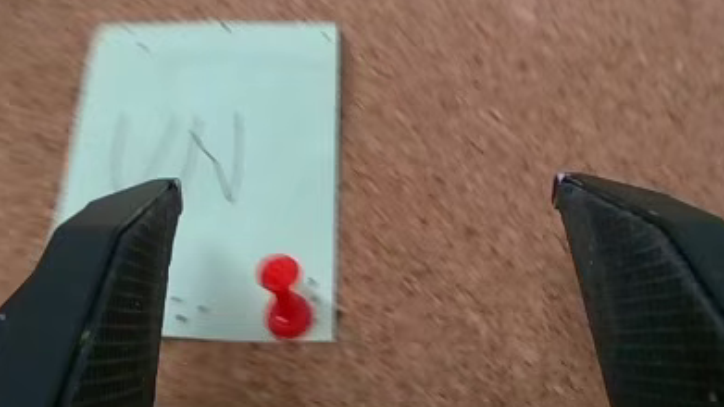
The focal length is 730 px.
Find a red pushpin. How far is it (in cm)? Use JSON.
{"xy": [289, 298], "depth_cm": 11.9}
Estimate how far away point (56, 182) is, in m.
0.138
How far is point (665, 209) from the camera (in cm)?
8.6
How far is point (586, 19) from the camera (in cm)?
16.5
